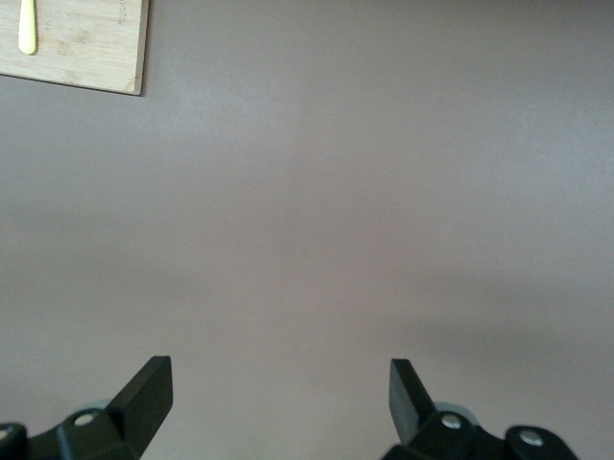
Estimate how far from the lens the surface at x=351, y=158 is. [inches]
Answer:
20.3 in
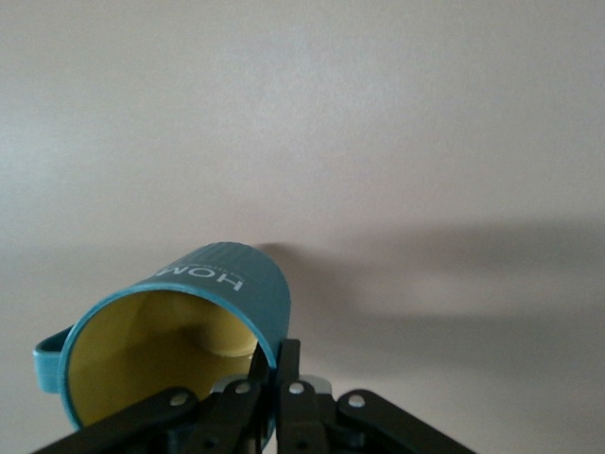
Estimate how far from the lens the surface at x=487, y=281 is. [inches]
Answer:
9.0 in
